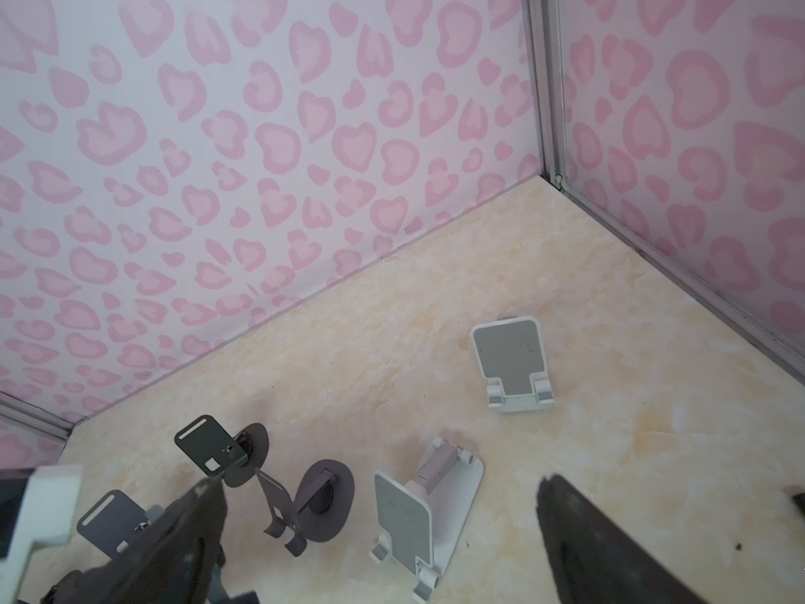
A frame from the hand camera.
The planar move that aligns the end effector with the white stand at (422, 514) is 3.9 cm right and 18.1 cm down.
To be level with the white stand at (422, 514), the gripper must still advance 11.2 cm.
